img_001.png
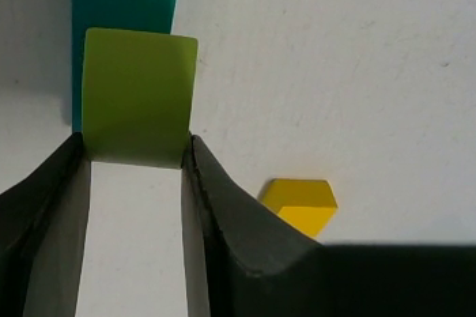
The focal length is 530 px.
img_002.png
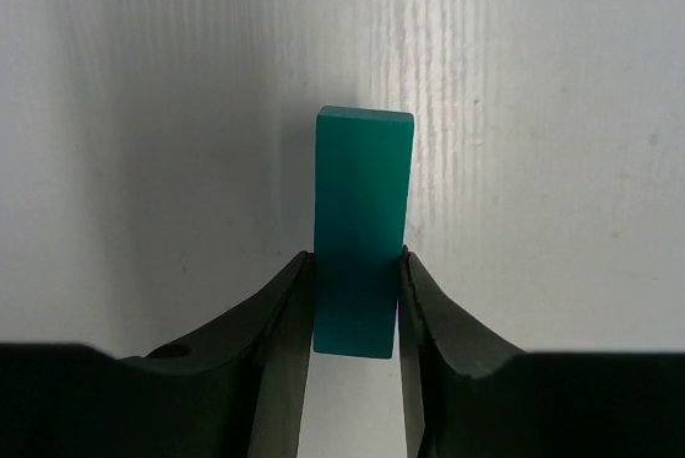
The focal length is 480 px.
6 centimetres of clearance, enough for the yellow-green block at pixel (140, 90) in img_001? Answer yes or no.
Yes

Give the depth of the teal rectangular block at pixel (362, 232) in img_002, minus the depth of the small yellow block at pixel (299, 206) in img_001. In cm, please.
-7

